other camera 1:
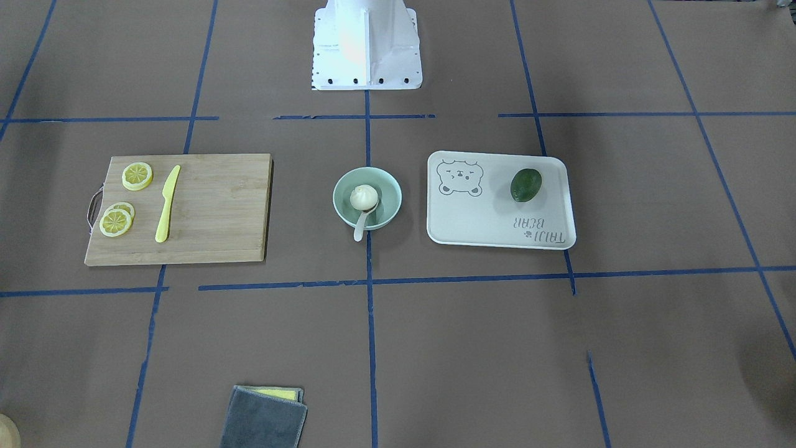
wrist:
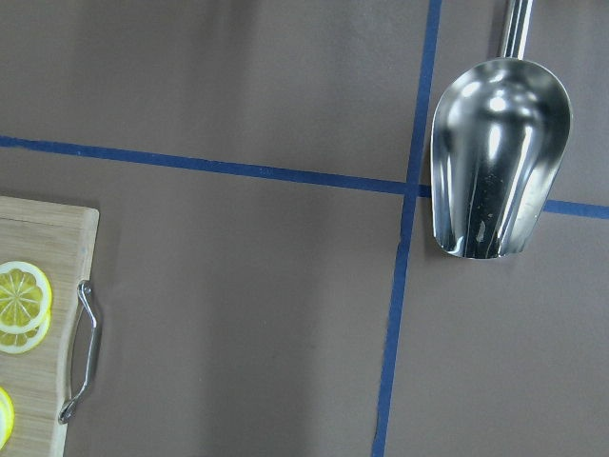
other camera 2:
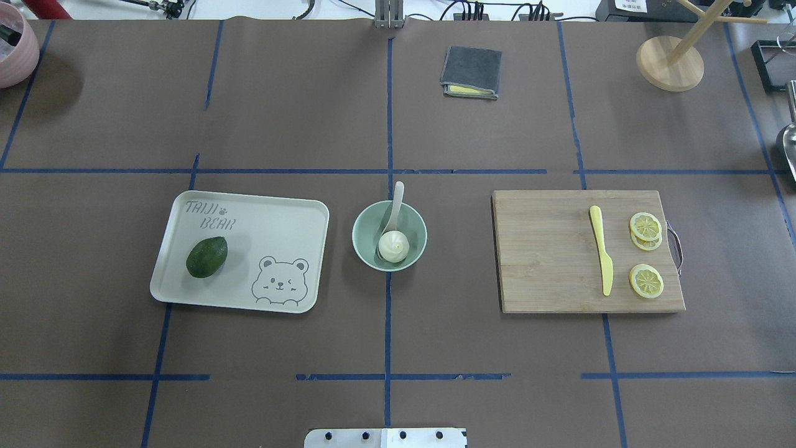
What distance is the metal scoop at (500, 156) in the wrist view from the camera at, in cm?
around 33.1 cm
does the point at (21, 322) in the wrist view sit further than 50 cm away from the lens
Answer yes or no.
no
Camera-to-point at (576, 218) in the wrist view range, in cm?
around 35.2 cm
